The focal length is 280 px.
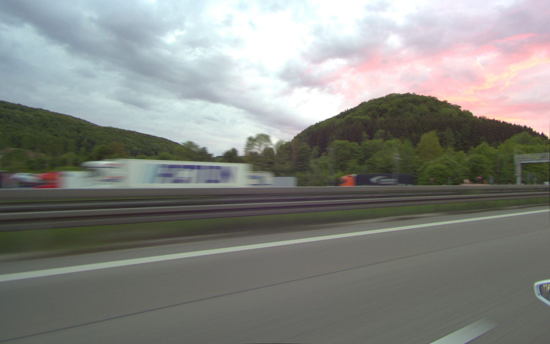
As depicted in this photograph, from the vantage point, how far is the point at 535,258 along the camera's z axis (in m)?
5.24

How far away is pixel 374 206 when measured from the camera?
9680 millimetres

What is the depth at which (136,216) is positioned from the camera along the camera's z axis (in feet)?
19.7

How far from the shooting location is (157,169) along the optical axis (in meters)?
29.0

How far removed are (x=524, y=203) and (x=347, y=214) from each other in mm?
14276

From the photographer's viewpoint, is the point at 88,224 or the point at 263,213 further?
the point at 263,213

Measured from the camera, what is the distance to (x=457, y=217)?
1053 centimetres

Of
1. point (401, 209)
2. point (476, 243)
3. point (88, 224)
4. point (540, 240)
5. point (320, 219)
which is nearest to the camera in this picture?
point (88, 224)

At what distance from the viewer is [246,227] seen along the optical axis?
7787 millimetres

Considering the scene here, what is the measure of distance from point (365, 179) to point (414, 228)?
2332 inches

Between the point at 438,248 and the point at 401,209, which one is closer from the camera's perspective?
the point at 438,248

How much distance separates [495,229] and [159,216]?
924cm

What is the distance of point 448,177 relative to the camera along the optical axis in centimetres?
7759

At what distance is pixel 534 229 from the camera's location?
27.0 feet

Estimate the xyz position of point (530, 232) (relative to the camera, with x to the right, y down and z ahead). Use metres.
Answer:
(6.96, 1.55, 7.75)

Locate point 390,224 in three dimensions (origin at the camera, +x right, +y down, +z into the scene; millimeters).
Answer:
(3510, 1506, 8754)

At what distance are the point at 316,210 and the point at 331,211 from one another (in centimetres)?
100

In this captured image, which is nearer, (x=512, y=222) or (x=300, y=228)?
(x=300, y=228)

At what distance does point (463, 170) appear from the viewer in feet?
255

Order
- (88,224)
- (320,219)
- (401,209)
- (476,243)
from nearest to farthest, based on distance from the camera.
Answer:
(88,224)
(476,243)
(320,219)
(401,209)

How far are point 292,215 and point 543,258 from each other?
5.91 metres

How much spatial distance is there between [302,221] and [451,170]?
278 ft

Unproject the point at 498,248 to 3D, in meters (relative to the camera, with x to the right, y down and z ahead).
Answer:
(4.71, 1.52, 6.00)
